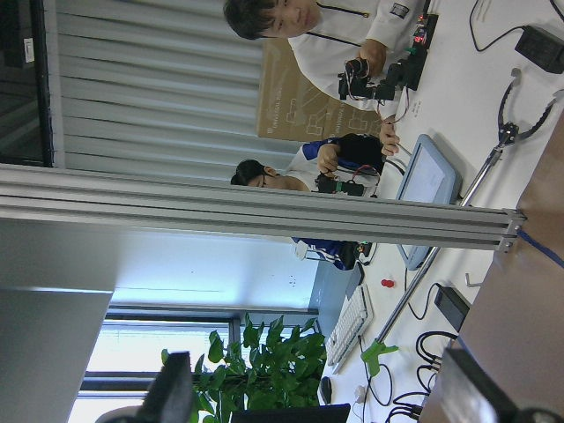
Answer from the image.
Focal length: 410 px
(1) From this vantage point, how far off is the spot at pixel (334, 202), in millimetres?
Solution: The depth is 566 mm.
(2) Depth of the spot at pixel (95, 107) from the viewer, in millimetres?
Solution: About 3211 mm from the camera.
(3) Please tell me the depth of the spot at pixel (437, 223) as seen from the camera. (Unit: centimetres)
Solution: Somewhere near 60.1 cm.
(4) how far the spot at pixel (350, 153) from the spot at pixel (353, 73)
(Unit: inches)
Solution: I get 14.5 in.
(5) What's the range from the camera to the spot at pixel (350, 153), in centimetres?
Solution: The camera is 149.0 cm from the spot at pixel (350, 153).
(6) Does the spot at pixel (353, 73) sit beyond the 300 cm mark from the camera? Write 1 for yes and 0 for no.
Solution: 0
